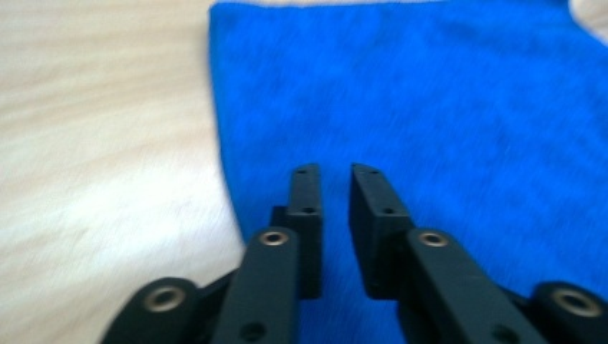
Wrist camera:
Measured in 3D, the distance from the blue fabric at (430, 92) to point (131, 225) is eighteen centimetres.
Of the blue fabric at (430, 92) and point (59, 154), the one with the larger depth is the blue fabric at (430, 92).
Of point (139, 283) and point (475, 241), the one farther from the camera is point (475, 241).
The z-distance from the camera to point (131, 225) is thirteen centimetres.
